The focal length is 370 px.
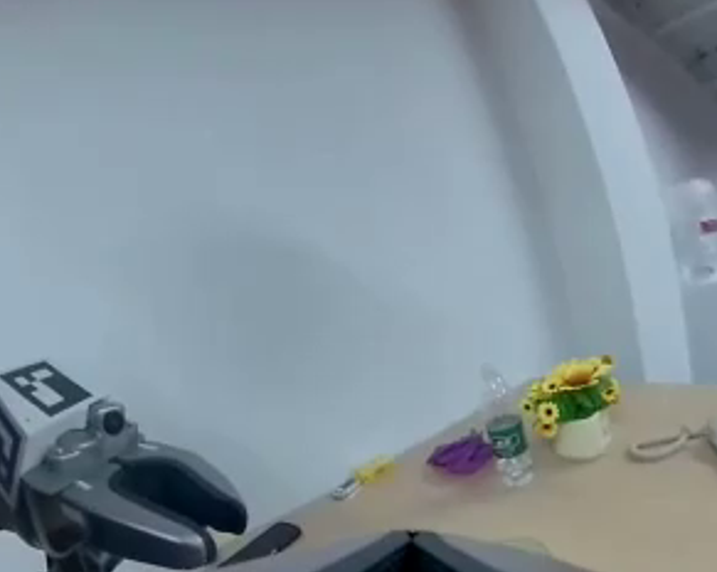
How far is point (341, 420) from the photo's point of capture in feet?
2.74

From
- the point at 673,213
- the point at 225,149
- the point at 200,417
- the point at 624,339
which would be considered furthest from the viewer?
the point at 673,213

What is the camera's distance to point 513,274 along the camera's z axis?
3.818 feet

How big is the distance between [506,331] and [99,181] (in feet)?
3.75

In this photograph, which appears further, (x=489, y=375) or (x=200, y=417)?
(x=200, y=417)

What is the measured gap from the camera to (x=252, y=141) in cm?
88.1

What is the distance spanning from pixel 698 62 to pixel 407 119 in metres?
4.66

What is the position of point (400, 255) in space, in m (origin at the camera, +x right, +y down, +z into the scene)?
(0.110, -0.084, 0.995)

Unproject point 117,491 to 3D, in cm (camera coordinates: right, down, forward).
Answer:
(-16.0, 12.3, 19.8)

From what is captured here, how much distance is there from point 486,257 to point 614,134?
732mm

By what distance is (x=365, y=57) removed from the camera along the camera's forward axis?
1.07 meters

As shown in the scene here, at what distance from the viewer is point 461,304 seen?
3.451 ft

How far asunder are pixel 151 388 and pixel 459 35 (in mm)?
1497

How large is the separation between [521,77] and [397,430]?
129.5 cm

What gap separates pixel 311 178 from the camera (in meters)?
0.93

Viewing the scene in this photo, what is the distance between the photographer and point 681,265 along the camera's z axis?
1.40m

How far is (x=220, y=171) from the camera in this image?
0.84m

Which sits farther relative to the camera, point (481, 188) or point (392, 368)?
point (481, 188)

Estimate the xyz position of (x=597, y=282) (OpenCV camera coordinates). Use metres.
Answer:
(0.820, -0.038, 1.133)

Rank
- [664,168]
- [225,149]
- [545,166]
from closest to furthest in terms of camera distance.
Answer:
1. [225,149]
2. [545,166]
3. [664,168]

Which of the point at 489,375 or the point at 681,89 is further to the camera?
the point at 681,89

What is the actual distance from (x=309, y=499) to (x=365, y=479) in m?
0.14

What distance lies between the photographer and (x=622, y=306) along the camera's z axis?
1074mm
